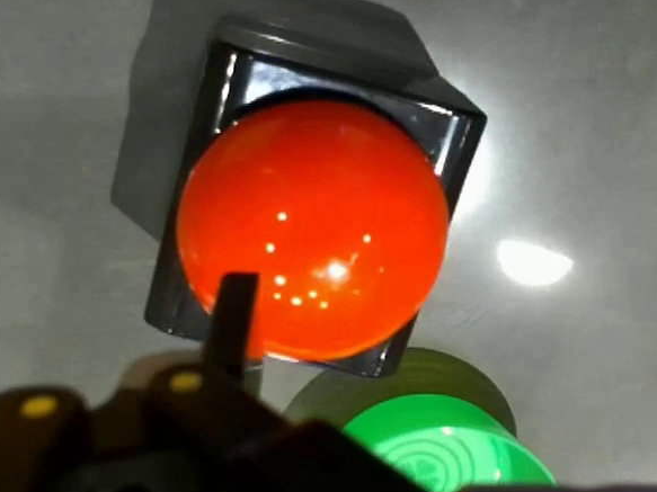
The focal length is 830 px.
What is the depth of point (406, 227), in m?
0.254
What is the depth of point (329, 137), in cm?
25.2
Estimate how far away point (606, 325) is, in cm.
39.5
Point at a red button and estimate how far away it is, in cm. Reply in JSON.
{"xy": [312, 202], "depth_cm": 24.6}
